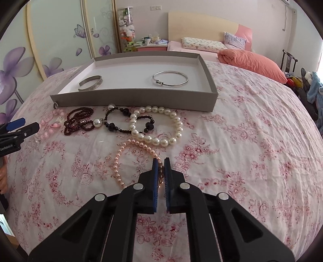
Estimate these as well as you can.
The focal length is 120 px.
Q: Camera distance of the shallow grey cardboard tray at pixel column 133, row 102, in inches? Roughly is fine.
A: 7 in
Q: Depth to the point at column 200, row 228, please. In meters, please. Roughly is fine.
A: 0.04 m
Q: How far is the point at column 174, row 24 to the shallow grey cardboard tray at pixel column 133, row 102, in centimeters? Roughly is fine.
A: 207 cm
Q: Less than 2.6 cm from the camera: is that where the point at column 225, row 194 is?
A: no
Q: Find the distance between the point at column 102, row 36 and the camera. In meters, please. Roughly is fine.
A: 1.23 m
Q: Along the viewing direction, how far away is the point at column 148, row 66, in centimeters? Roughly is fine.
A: 28 cm
